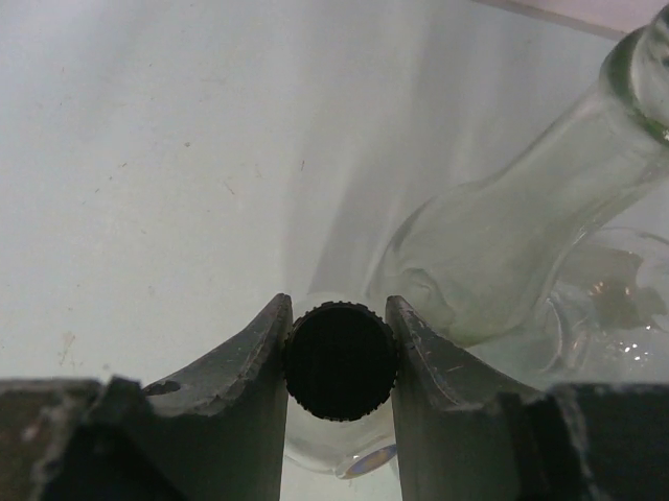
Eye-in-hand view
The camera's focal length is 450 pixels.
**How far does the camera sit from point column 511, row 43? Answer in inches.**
17.7

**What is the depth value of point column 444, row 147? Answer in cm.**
41.1

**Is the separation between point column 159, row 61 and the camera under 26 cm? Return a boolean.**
false

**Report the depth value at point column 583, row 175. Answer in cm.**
11.8

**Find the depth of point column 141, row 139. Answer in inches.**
15.8

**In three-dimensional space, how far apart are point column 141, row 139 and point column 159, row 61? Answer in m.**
0.085

